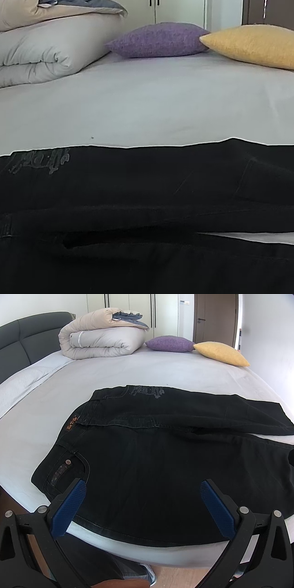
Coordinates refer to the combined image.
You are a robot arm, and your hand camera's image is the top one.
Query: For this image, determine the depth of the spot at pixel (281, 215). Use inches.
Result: 11.0 in, roughly.
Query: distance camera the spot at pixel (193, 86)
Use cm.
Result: It's about 68.0 cm away.
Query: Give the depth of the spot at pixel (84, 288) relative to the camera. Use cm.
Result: Roughly 23.9 cm.
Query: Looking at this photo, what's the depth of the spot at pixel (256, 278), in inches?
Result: Roughly 8.6 in.
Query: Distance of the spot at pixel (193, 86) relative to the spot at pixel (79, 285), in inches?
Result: About 21.3 in apart.
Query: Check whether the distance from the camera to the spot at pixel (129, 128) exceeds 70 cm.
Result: No.
